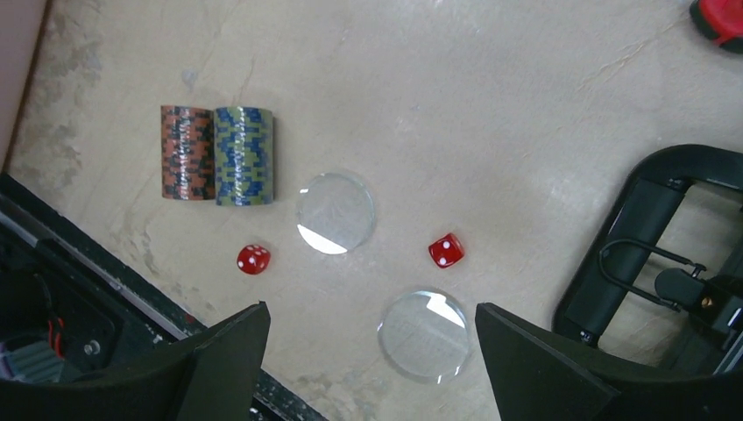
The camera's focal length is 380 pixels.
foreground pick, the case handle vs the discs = case handle
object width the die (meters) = 0.020
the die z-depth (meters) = 0.238
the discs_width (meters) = 0.064
